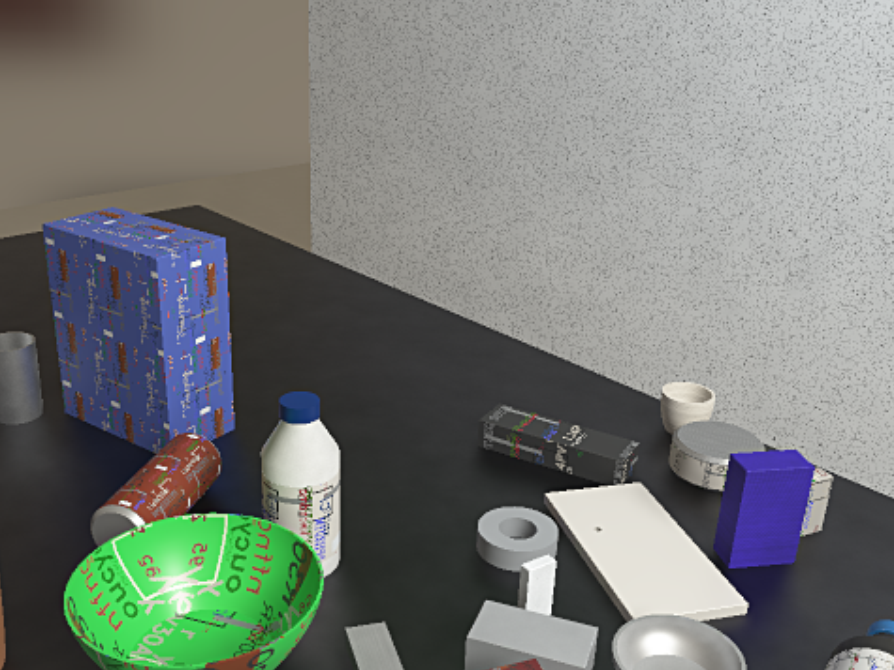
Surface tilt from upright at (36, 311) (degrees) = 90
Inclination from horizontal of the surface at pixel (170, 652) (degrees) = 0
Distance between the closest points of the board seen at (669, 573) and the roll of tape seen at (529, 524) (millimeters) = 15
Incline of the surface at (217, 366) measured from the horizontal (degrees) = 90
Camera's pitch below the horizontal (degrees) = 22
